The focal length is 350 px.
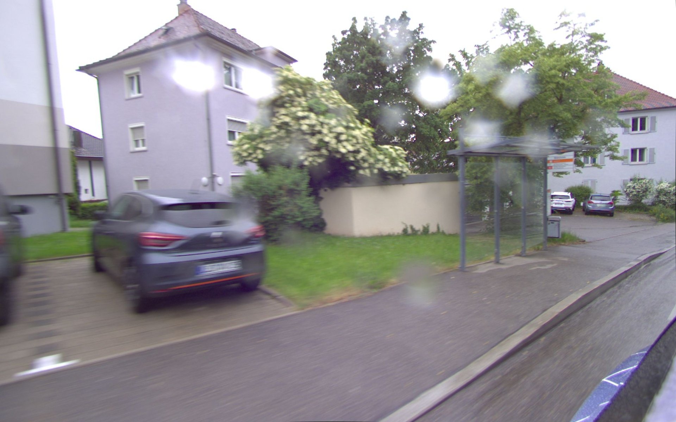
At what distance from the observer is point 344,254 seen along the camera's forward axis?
696 cm

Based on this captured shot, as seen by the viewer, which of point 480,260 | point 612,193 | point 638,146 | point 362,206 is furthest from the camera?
point 638,146

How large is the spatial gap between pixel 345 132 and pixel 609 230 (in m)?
15.4

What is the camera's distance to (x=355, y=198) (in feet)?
33.9

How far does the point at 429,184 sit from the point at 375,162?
310 cm

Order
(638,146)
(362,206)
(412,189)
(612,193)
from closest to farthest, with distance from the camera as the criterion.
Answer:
1. (362,206)
2. (412,189)
3. (612,193)
4. (638,146)

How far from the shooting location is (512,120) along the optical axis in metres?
11.1

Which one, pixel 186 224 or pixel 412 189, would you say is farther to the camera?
pixel 412 189

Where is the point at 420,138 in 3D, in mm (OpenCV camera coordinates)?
(5676, -4289, 22683)

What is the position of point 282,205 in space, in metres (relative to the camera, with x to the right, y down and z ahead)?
(-1.14, -0.04, 7.85)

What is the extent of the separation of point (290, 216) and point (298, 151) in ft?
7.55

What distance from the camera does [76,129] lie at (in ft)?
121

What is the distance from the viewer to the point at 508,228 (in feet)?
41.4

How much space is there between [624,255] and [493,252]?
3457 millimetres

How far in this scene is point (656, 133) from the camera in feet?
103

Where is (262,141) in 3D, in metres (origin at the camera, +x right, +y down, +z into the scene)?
(-2.02, -1.79, 9.89)

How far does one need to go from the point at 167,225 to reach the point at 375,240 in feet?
18.3

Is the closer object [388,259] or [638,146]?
[388,259]

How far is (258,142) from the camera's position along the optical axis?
9840mm

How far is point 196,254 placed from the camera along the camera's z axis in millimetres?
4121

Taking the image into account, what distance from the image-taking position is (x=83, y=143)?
114 feet

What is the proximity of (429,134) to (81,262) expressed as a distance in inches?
795
